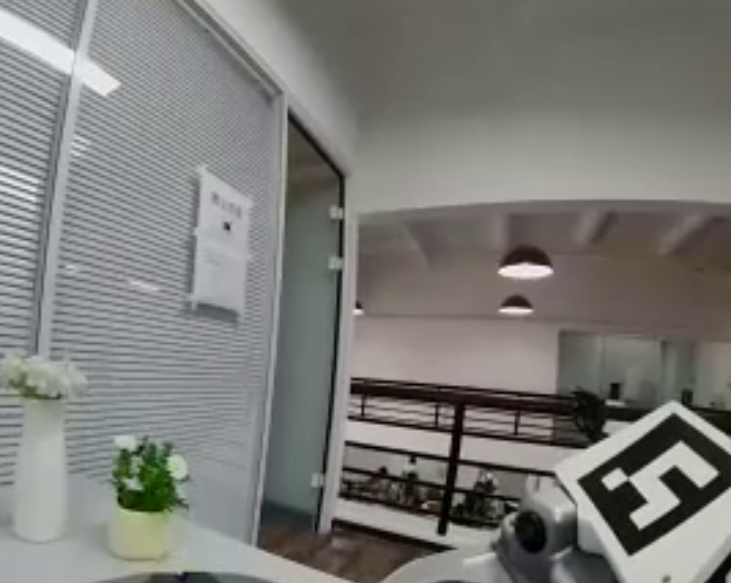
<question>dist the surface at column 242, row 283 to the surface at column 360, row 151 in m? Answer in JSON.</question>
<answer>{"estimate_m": 1.88}</answer>
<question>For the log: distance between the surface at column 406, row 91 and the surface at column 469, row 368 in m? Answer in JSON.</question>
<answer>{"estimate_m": 2.89}</answer>
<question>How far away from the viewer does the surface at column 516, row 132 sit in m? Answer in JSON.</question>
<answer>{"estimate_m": 2.83}</answer>
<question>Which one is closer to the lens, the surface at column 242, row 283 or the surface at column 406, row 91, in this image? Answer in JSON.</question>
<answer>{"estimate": "surface at column 242, row 283"}</answer>
